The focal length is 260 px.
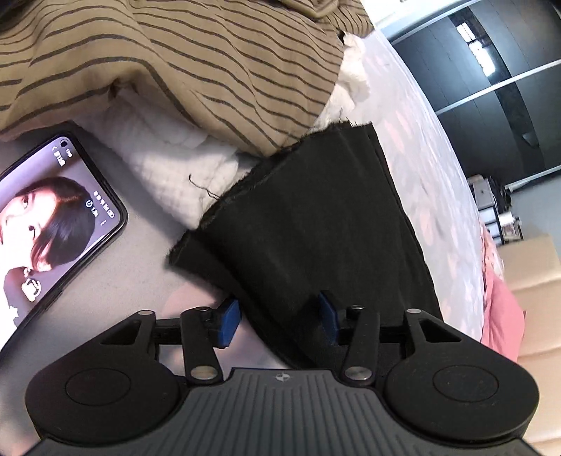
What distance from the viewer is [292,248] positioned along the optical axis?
15.5cm

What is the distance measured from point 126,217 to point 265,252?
74mm

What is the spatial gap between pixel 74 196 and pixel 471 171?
2.671 metres

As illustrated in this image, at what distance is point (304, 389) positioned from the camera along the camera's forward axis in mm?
55

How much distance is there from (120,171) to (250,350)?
12.7 centimetres

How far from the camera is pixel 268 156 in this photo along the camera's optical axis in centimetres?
16.3

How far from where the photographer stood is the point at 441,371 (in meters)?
0.053

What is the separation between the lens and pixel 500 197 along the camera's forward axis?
5.217 feet

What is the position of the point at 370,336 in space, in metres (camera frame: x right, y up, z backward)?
(0.029, -0.033, -0.078)

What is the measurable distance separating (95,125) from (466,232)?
3.280ft

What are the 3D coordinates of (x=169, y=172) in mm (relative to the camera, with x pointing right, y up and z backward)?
(-52, 28, -111)

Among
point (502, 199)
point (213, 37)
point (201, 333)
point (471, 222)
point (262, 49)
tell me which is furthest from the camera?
point (502, 199)

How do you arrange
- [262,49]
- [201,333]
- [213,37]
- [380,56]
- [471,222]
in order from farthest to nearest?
[471,222] → [380,56] → [262,49] → [213,37] → [201,333]

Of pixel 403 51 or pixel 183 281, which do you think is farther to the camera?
pixel 403 51

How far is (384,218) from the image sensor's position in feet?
0.789

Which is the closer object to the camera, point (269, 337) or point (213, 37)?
point (213, 37)

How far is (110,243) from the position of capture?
0.356 feet

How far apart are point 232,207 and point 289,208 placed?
0.134 ft

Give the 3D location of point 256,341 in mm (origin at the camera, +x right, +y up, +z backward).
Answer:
(-16, -66, -152)

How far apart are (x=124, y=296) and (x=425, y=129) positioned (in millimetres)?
862

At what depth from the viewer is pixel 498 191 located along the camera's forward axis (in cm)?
163.5

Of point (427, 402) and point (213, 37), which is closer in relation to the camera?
point (427, 402)

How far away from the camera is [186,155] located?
0.114 meters
